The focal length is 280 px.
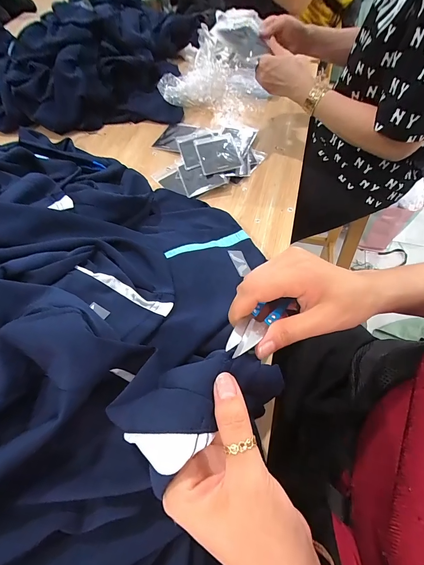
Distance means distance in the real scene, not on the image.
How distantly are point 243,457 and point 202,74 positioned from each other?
35.41 inches

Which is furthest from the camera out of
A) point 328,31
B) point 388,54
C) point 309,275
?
point 328,31

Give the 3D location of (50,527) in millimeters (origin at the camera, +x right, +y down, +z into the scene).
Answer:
(-135, 204, 235)

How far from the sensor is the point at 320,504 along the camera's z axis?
0.320 metres

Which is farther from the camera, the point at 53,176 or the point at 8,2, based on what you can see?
the point at 8,2

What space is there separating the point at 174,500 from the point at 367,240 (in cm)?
149.9

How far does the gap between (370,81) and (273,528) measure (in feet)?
2.144

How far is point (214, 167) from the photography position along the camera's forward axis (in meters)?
0.611

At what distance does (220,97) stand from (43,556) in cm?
94.4

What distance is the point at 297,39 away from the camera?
0.614 metres

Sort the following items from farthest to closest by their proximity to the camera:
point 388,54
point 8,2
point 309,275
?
point 8,2
point 388,54
point 309,275

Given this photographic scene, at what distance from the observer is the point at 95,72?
2.301ft

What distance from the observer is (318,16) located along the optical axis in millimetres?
1022

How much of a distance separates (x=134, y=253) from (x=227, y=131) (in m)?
0.467

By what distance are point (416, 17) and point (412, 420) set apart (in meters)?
0.516

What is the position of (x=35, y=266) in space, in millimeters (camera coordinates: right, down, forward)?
(-197, -18, 315)

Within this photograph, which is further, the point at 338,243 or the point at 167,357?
the point at 338,243

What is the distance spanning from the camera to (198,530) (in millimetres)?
145

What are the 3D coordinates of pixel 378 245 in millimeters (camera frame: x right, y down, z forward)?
(833, -186, 1415)

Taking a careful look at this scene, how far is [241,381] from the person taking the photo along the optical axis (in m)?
0.178

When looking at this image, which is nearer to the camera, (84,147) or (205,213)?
(205,213)

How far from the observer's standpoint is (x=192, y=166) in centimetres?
63.1

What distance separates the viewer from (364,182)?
0.596 m
